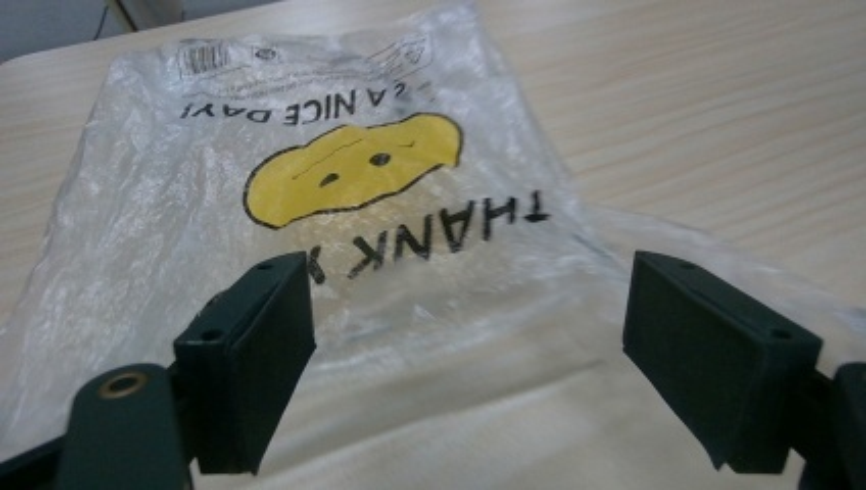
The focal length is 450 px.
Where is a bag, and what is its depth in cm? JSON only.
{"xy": [338, 205], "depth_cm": 19.7}
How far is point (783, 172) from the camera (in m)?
0.195
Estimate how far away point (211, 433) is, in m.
0.070
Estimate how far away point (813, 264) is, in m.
0.167
